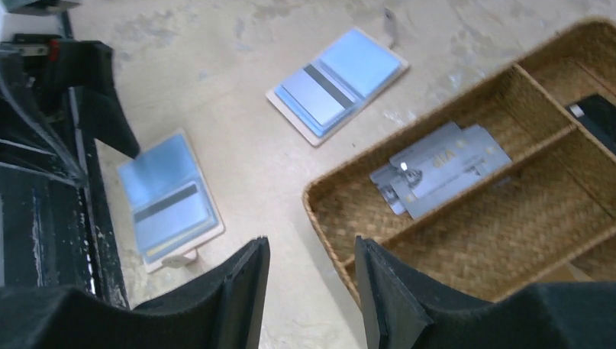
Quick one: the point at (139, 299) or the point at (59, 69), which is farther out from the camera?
The point at (139, 299)
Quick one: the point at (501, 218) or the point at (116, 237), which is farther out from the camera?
The point at (116, 237)
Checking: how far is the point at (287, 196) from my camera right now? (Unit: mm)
~387 mm
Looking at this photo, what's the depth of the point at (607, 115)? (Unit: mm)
~337 mm
